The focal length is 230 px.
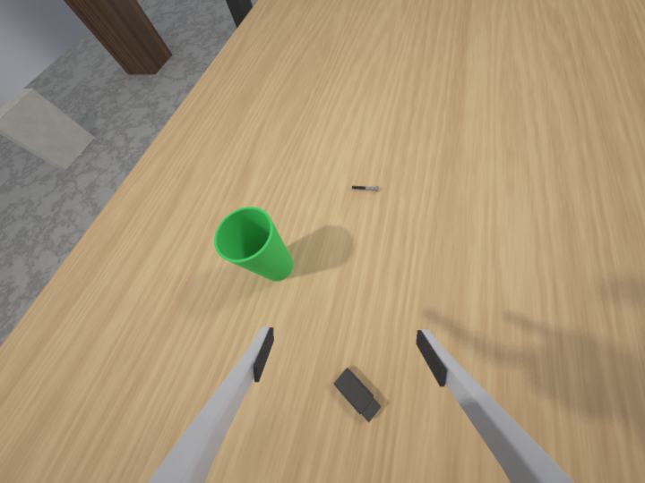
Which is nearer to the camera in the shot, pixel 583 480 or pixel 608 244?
pixel 583 480

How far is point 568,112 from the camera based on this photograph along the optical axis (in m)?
0.381

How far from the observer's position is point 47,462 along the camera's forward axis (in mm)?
294

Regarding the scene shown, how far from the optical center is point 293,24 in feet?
2.182

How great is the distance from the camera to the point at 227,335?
12.69 inches

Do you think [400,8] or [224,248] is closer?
[224,248]

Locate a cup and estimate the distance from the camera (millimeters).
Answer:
(249, 239), 309 millimeters

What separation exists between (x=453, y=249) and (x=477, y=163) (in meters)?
0.160

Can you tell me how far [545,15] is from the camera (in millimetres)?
492

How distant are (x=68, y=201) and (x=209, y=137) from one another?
7.091 ft

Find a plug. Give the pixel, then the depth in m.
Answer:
(357, 394), 0.255 m

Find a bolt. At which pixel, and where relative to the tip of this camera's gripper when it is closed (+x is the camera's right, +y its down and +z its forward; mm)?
(365, 188), offset (57, -144, 236)

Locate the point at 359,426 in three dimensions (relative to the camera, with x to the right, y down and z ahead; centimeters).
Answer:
(4.1, 20.4, 25.6)

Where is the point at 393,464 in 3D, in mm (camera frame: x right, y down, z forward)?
(73, 229, 238)

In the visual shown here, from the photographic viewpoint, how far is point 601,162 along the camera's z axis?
335 millimetres

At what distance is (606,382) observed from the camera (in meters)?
0.236

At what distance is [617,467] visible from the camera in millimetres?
211

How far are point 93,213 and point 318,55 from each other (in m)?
2.031

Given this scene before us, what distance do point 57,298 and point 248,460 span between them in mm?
425
